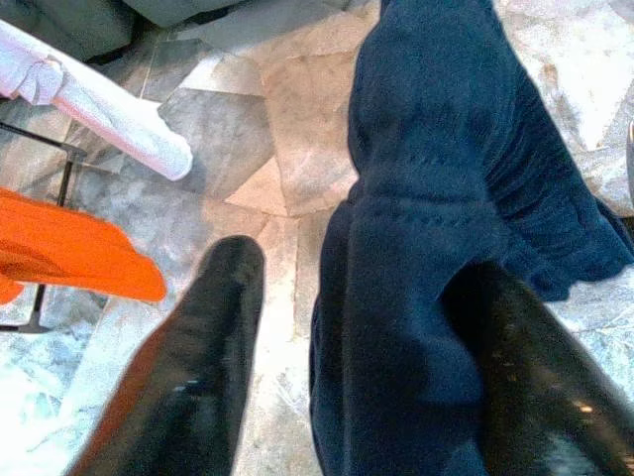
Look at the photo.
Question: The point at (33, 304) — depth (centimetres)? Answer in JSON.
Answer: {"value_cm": 108.1}

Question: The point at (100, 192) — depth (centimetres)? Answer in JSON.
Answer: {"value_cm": 118.5}

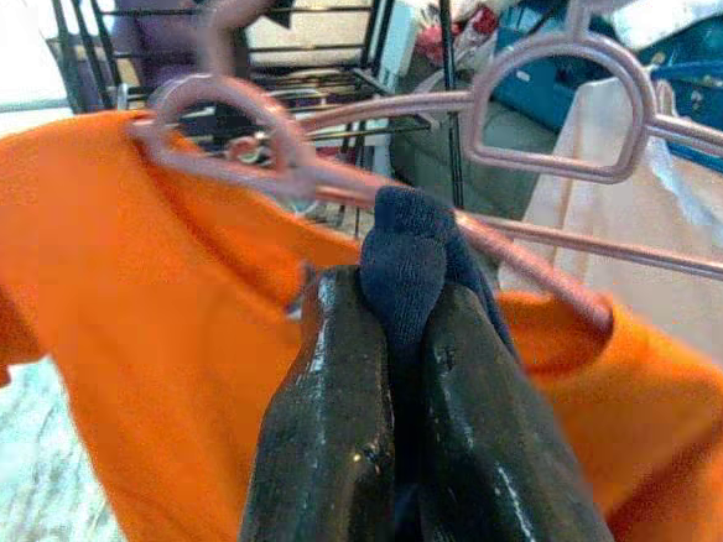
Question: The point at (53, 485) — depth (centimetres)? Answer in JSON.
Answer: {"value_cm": 83.4}

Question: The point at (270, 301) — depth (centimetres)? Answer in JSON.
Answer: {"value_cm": 20.4}

